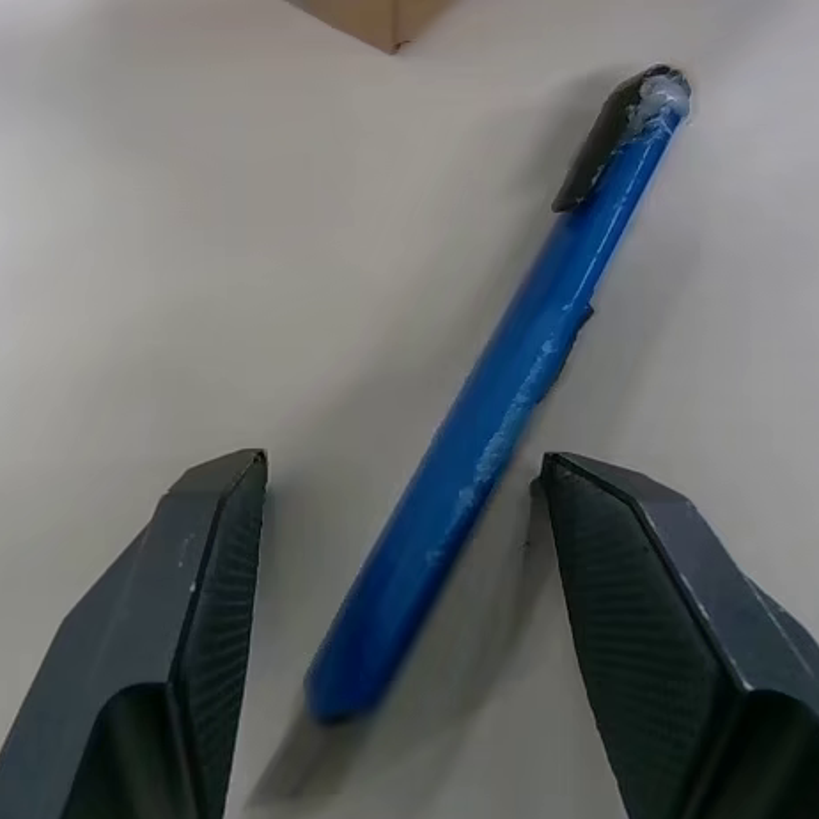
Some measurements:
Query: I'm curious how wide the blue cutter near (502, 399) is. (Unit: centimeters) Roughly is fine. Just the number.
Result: 1
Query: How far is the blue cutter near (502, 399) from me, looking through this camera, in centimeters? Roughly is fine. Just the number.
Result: 10
